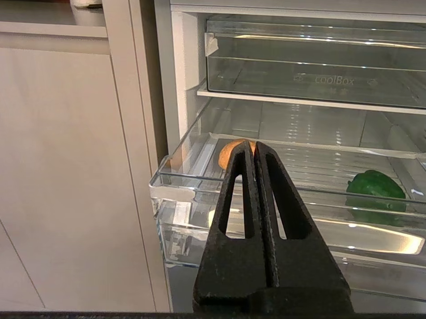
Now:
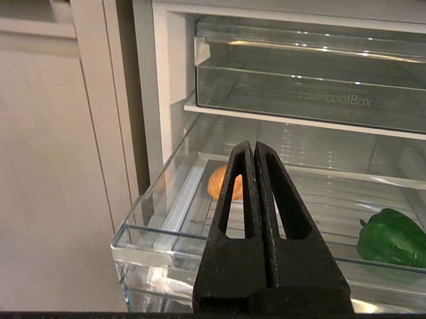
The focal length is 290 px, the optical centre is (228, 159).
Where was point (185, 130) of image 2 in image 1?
[198, 113]
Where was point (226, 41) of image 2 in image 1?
[232, 35]
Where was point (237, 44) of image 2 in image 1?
[241, 38]
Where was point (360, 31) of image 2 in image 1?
[344, 23]
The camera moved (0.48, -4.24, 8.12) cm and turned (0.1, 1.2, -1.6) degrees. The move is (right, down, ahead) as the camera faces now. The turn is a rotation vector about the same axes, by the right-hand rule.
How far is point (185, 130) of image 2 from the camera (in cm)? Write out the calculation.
Same point in image 1: (198, 113)
Lens distortion: small
With the camera's turn undone = (198, 113) rotated by (-0.1, -1.2, 1.6) degrees = (193, 113)
Parallax in y = 113 − 130 = -17 px
Pixels from centre = 113 − 159 = -46 px
Depth = (focal length × move down − pixels from centre × move ahead) / parallax = (290 × (-4.24) − (-46) × 8.12) / (-17) = (-1229.6 − (-373.52)) / (-17) = -856.08 / (-17) = 50.4 cm
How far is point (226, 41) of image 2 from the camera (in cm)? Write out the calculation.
Same point in image 1: (232, 35)
Lens distortion: small
With the camera's turn undone = (232, 35) rotated by (-0.1, -1.2, 1.6) degrees = (229, 36)
Parallax in y = 36 − 41 = -5 px, too small to triangulate
Estimated depth ≈ 41.9 cm
